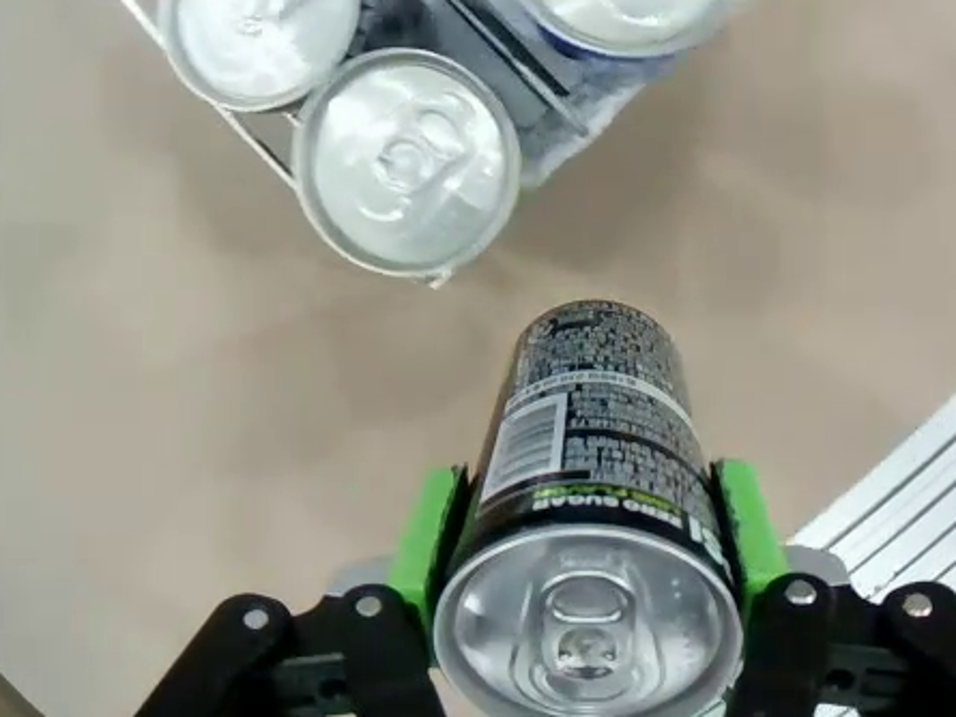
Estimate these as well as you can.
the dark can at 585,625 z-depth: 10.7 centimeters
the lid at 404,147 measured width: 5.3 centimeters
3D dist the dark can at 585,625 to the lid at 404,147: 11.2 centimeters
